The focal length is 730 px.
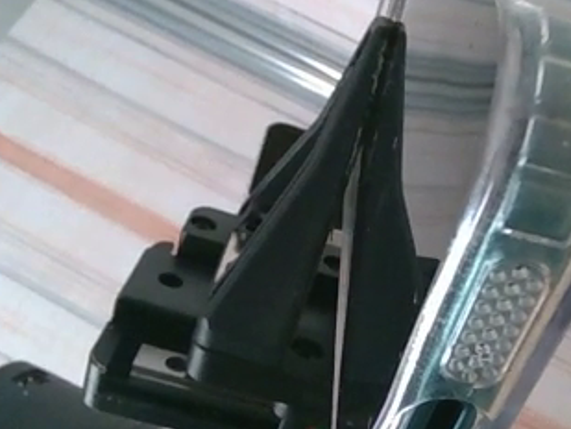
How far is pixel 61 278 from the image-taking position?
81.6 centimetres

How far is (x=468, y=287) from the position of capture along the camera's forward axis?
62 mm

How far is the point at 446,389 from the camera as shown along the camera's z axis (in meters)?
0.068

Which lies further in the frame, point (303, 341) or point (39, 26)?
point (39, 26)

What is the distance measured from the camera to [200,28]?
2.960ft

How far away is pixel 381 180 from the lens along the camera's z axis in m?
0.141

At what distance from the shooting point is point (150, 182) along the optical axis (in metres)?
0.851

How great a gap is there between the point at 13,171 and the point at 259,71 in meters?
0.301

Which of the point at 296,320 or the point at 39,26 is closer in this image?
the point at 296,320

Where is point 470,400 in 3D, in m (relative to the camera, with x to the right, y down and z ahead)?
(0.018, 0.018, 0.068)

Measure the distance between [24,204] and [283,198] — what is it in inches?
29.26

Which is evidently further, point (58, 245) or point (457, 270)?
point (58, 245)

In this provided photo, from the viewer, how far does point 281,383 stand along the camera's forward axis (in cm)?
16.6

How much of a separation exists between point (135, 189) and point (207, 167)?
84 millimetres

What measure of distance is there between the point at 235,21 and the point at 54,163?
0.871 feet

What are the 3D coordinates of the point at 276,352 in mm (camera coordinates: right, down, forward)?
(-2, 31, 165)

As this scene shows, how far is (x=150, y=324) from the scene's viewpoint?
18.5 centimetres

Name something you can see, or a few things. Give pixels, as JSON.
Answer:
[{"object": "clear phone case", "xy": [525, 165]}]
